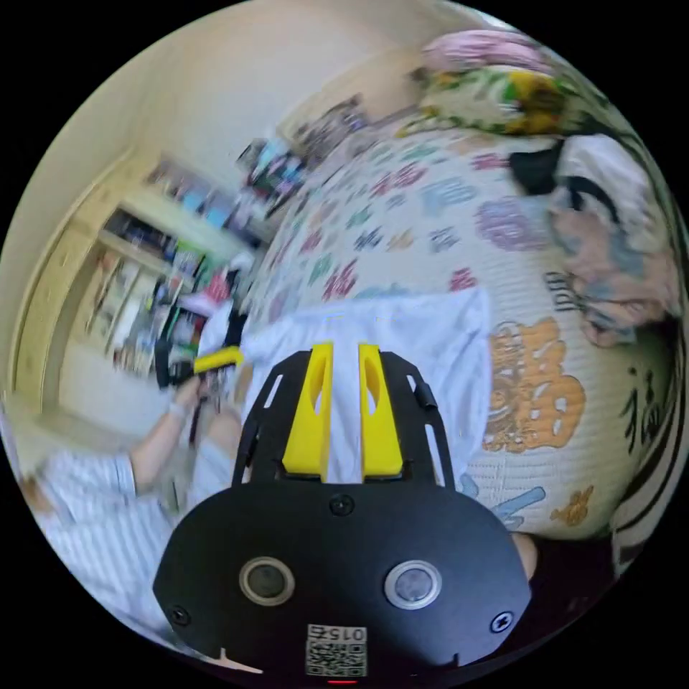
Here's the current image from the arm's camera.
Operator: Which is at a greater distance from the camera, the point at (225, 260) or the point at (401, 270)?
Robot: the point at (225, 260)
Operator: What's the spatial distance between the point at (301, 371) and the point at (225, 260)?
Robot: 279.5 cm
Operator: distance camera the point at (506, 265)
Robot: 23.4 cm
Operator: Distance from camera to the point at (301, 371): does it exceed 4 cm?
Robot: yes
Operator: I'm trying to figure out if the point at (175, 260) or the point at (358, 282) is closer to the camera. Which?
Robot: the point at (358, 282)
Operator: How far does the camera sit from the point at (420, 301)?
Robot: 31.5 cm
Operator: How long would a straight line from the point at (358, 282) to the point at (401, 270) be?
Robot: 10.3 cm
